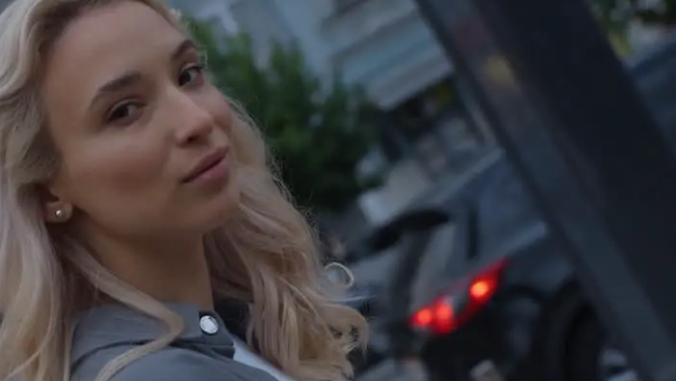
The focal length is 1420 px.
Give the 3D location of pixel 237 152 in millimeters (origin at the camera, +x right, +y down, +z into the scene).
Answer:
(-149, -56, 2088)

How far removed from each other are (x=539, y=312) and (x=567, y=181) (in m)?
3.26

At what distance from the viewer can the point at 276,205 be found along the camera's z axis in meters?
2.17

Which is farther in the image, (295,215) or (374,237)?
(374,237)

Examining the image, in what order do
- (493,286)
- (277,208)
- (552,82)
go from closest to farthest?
(277,208), (552,82), (493,286)

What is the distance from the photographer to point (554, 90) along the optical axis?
10.7 ft

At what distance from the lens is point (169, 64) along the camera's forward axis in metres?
1.64

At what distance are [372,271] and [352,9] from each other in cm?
1317

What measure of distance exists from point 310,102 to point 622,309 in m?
20.7

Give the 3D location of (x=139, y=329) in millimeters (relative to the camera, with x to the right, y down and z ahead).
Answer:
(-219, 153, 1559)

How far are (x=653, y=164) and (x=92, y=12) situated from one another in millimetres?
1972

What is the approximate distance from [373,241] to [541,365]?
4.81 feet

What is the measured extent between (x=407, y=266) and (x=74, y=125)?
217 inches

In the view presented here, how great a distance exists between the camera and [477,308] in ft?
21.5

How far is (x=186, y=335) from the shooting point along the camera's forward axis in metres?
1.57

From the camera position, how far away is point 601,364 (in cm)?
650

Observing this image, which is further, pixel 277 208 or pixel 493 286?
pixel 493 286

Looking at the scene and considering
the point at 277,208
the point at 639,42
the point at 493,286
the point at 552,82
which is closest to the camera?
the point at 277,208

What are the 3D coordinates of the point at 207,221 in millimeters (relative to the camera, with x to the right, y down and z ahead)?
(-151, 36, 1636)

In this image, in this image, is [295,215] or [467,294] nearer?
[295,215]

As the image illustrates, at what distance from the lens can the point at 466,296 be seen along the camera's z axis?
21.6ft

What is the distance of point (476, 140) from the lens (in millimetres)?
25675

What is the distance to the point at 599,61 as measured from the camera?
332 centimetres
